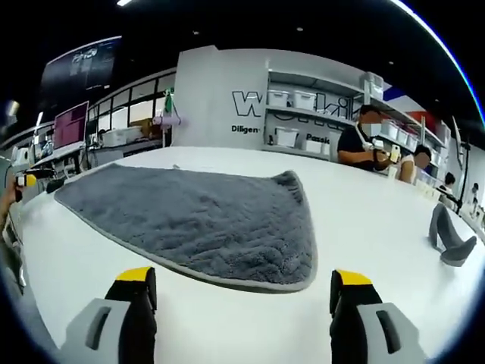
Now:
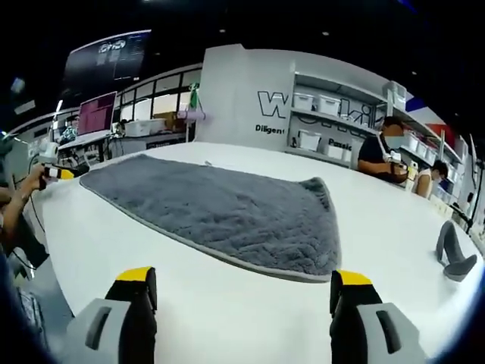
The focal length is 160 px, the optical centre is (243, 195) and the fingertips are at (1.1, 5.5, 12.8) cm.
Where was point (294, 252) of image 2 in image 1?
[254, 257]
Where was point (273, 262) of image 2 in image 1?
[228, 270]
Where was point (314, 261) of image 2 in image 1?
[279, 267]
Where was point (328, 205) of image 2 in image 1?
[301, 199]
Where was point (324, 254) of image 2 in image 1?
[294, 257]
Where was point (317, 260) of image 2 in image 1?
[284, 265]
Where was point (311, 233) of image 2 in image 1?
[278, 233]
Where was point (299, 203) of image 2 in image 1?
[269, 200]
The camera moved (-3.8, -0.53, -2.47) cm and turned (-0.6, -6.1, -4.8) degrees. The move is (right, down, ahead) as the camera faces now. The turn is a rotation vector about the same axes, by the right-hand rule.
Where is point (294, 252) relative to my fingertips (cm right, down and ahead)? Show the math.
Match in image 1: (254, 257)
Lens distortion: too large to triangulate
Depth by eye ≈ 17.6 cm
Right of the camera ≈ 6.1 cm
Down from the camera ≈ 6.8 cm
From the fingertips = (right, down, depth) - fingertips = (6.1, 6.8, 17.6) - (1.1, 5.5, 12.8) = (5.0, 1.3, 4.8) cm
Between the fingers? no
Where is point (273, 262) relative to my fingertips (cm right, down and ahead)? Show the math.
Match in image 1: (228, 270)
Lens distortion: too large to triangulate
Depth by eye ≈ 16.7 cm
Right of the camera ≈ 3.3 cm
Down from the camera ≈ 7.5 cm
From the fingertips = (right, down, depth) - fingertips = (3.3, 7.5, 16.7) - (1.1, 5.5, 12.8) = (2.2, 2.0, 3.9) cm
Between the fingers? no
